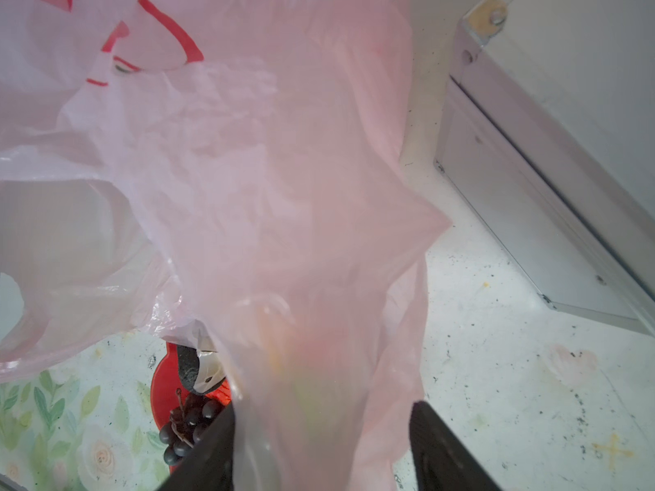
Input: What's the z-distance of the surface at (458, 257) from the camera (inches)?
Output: roughly 10.1 in
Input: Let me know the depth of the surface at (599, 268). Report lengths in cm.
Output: roughly 12.8 cm
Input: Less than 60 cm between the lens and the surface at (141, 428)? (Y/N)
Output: Y
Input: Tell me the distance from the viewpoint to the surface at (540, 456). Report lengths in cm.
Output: roughly 22.5 cm
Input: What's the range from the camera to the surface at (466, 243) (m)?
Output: roughly 0.255 m
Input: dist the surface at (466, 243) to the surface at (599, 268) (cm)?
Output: roughly 12.8 cm
